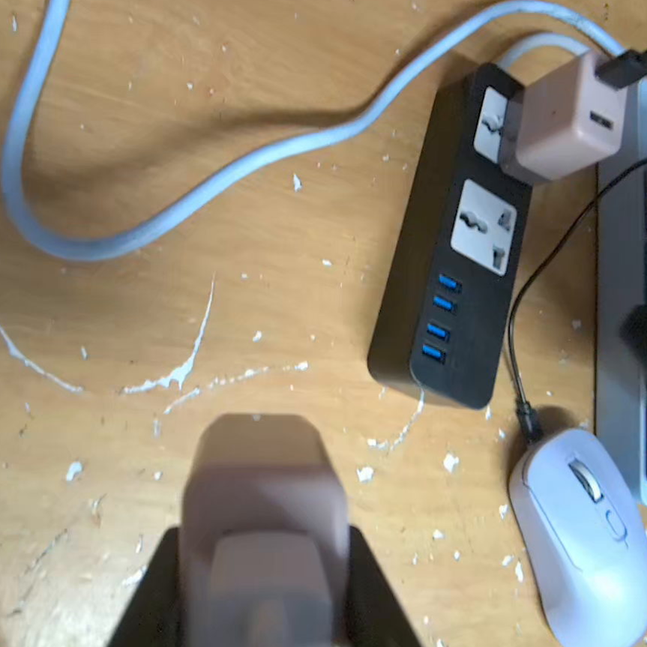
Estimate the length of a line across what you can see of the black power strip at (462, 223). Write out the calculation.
Physical size ≈ 15.6 cm
Endpoints: (426, 393), (496, 67)
Size in the image = √((496 - 426)² + (393 - 67)²) = 333 px
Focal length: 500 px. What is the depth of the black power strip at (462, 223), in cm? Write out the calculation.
Distance from the camera = focal length · physical size / size in the image = 500 · 15.6 / 333 = 23.4 cm
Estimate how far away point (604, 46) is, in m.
0.335
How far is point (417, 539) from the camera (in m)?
0.242
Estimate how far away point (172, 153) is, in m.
0.221
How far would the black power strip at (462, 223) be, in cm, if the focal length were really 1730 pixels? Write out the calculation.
Distance from the camera = focal length · physical size / size in the image = 1730 · 15.6 / 333 = 81.0 cm
